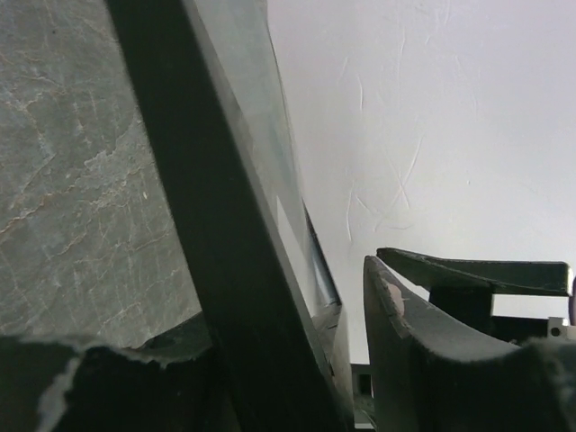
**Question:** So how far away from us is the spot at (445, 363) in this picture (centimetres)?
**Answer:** 4.7 cm

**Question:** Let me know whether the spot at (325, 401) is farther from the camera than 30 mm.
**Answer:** yes

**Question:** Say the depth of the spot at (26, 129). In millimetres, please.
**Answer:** 178 mm

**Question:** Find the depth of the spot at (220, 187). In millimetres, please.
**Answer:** 64 mm

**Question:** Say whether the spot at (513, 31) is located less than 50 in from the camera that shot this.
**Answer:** yes

